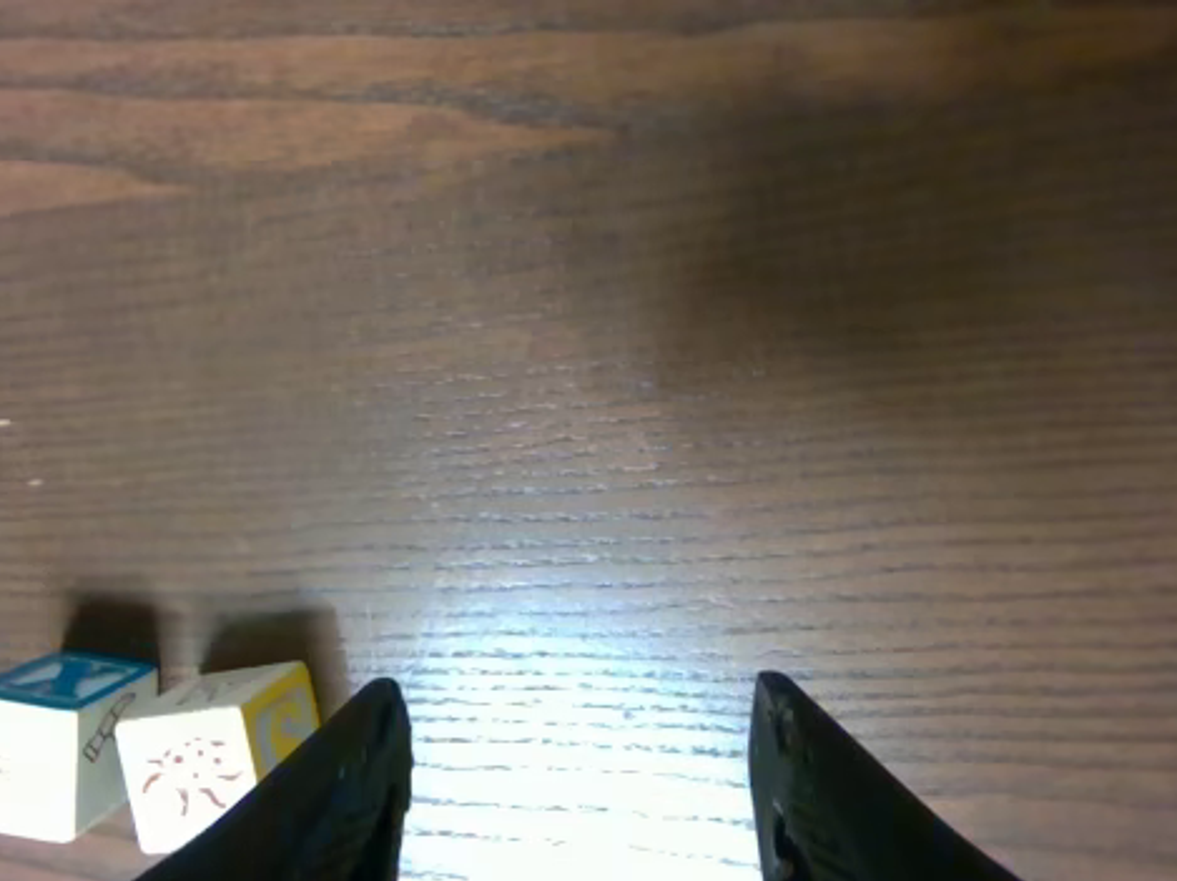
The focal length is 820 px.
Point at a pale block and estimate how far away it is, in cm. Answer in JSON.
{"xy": [38, 776], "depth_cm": 17.7}
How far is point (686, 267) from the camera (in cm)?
17.7
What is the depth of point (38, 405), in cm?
20.5
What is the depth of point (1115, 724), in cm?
16.9
